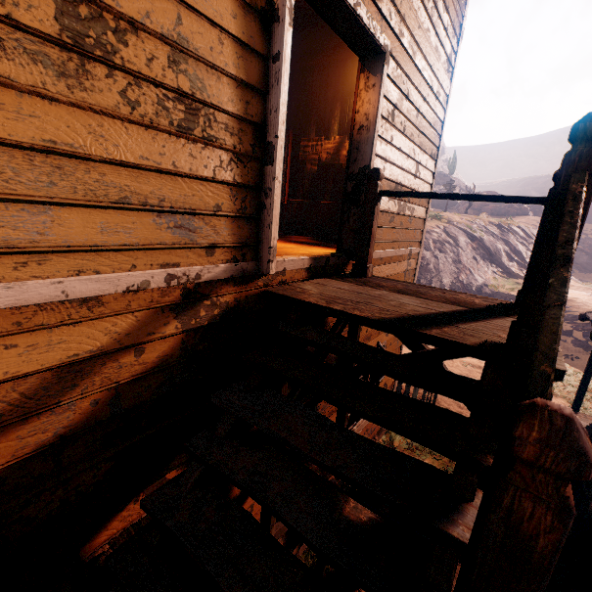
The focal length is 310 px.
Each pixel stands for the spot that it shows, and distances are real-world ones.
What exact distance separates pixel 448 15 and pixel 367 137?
3.24 metres

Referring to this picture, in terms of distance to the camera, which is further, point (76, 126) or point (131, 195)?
point (131, 195)

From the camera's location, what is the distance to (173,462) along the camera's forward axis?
7.57 ft

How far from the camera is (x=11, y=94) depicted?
4.15ft

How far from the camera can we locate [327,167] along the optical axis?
24.1ft

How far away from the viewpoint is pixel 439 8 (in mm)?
4493

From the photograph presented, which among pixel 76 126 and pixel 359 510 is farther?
pixel 359 510

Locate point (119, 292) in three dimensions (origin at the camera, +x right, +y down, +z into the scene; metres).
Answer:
(-0.96, -0.02, 1.73)

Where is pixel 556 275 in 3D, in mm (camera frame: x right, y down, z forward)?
(957, -75, 1133)

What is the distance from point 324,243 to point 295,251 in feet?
6.98

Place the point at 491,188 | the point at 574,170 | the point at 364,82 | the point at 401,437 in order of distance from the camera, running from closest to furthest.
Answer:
the point at 574,170 < the point at 364,82 < the point at 401,437 < the point at 491,188

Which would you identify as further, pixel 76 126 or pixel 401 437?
pixel 401 437

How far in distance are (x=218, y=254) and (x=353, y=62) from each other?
21.6ft

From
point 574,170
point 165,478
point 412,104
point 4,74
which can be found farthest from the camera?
point 412,104

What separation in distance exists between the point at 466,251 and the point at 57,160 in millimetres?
27767

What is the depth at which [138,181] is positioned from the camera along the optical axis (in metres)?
1.71

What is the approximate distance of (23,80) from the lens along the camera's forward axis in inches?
50.1

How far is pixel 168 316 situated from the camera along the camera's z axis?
79.8 inches

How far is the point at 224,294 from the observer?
2.36 metres

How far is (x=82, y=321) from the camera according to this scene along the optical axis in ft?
5.35

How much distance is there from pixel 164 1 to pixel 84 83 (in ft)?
2.12

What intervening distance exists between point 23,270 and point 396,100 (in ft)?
14.2

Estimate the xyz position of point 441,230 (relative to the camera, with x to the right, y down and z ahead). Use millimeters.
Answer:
(12152, -5455, 25950)
